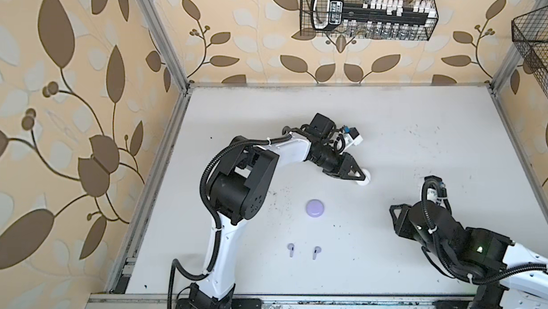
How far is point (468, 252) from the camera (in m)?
0.568
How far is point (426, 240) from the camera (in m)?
0.606
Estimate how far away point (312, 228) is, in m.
0.897
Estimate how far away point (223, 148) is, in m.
0.532
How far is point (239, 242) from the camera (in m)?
0.632
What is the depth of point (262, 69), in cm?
121.5
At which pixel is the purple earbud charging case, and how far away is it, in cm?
(313, 207), 91.7 cm
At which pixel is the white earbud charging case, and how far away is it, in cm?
(366, 181), 92.9 cm
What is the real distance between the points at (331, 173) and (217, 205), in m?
0.376
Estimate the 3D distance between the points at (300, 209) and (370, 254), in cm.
21.8
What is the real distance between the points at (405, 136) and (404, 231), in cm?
43.9
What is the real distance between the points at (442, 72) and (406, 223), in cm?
70.4
